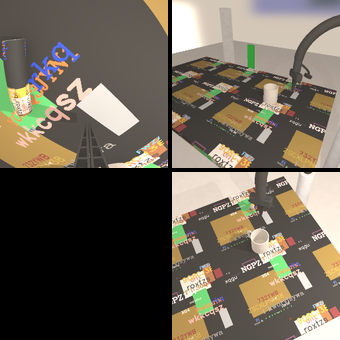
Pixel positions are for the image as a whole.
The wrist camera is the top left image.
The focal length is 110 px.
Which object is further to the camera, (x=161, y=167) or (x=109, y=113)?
(x=161, y=167)

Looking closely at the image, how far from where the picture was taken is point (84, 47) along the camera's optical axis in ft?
0.30

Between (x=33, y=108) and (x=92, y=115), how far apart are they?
66 mm

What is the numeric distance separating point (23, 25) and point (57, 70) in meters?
0.05

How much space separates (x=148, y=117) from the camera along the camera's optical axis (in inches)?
5.10

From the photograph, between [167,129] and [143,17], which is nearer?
[143,17]

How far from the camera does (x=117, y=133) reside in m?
0.14

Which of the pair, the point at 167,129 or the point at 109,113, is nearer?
the point at 109,113

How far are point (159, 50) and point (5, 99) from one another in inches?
7.02

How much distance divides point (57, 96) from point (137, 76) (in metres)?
0.08

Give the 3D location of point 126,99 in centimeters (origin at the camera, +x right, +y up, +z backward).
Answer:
(4.6, -1.7, -11.6)

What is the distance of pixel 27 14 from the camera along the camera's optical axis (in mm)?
78

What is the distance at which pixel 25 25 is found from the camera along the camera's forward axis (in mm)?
82

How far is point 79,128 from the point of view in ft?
0.42

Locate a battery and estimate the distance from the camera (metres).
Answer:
(17, 75), 0.081 metres

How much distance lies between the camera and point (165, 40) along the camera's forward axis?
90 mm

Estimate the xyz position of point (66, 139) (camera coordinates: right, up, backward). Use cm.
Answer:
(-2.3, -7.4, -13.8)

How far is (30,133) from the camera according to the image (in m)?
0.13
